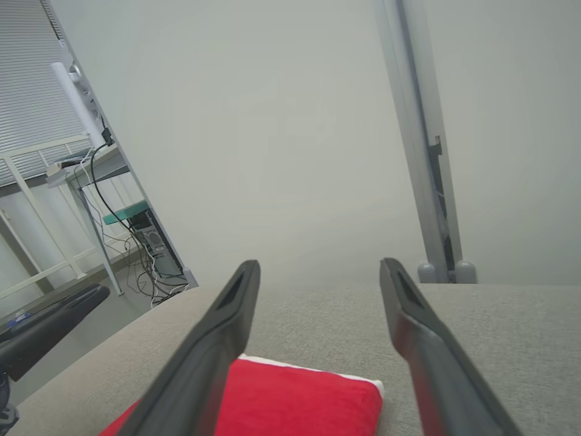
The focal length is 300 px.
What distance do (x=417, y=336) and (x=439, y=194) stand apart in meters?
0.573

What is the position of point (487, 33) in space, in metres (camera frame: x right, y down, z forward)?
(0.294, -0.278, 0.437)

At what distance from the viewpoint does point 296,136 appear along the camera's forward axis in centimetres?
69.8

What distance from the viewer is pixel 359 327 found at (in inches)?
12.46

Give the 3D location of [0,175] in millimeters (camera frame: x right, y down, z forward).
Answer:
(-1993, -288, 2171)

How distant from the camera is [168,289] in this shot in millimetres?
1825

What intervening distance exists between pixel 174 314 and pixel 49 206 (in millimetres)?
2433

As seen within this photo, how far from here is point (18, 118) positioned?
87.69 inches

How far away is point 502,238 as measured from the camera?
20.99 inches

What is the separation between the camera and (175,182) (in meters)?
1.045

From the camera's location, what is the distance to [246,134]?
781 mm

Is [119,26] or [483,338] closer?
[483,338]

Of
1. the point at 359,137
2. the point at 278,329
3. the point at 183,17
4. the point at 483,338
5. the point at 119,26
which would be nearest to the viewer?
the point at 483,338

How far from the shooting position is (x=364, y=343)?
0.287 meters

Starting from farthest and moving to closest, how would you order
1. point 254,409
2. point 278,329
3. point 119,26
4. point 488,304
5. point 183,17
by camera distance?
point 119,26 → point 183,17 → point 278,329 → point 488,304 → point 254,409

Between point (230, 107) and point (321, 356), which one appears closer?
point (321, 356)

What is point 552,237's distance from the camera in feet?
1.576

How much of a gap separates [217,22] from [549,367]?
0.818 m

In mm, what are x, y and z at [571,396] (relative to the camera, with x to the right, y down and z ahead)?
(187, 118, 169)

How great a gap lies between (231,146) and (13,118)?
2.292 meters

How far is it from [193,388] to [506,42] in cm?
58.0

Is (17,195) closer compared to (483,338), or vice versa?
(483,338)

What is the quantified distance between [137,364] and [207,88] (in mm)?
648
